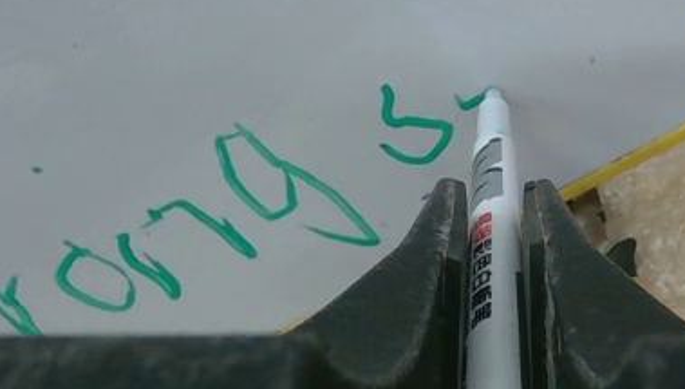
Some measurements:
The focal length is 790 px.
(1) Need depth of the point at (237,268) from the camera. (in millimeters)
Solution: That's 228 millimeters.
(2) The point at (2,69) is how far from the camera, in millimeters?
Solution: I'd say 176 millimeters.
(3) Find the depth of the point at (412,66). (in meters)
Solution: Roughly 0.182 meters from the viewpoint.
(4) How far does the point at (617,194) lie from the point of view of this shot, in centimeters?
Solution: It's 24.4 centimeters away.
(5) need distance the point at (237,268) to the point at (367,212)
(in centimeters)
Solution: I get 3.9 centimeters.
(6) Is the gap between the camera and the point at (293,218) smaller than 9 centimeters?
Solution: nope
